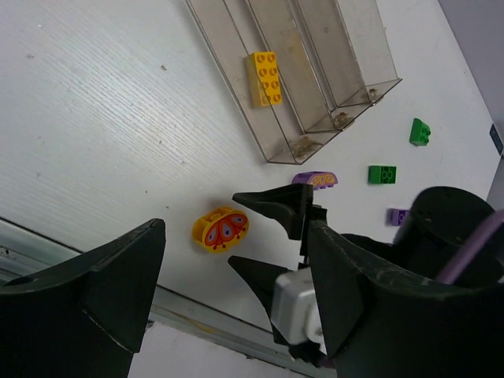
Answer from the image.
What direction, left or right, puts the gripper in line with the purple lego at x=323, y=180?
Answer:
right
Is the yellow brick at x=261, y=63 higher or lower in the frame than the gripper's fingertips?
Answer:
higher
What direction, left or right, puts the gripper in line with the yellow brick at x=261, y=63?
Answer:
right
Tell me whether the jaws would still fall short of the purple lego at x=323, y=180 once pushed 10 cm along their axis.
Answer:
yes
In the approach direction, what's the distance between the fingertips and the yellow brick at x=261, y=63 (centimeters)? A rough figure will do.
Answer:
approx. 28 cm
